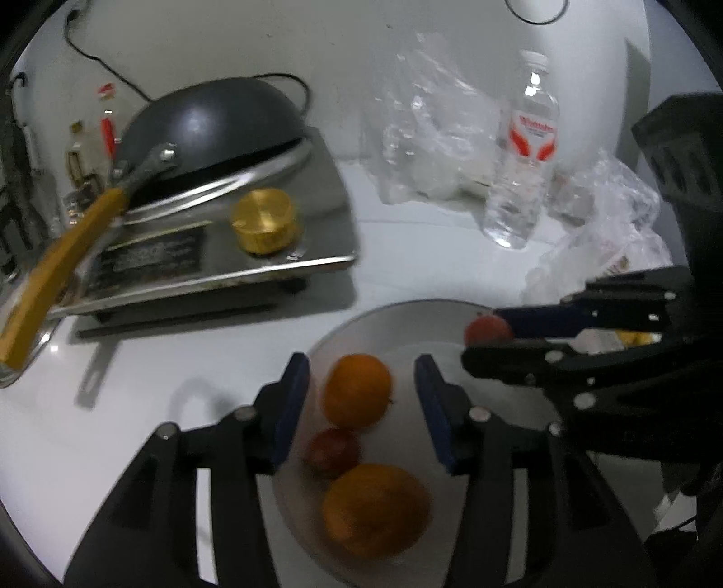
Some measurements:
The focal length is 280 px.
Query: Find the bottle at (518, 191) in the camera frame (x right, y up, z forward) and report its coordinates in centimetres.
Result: (16.4, 10.4, 24.0)
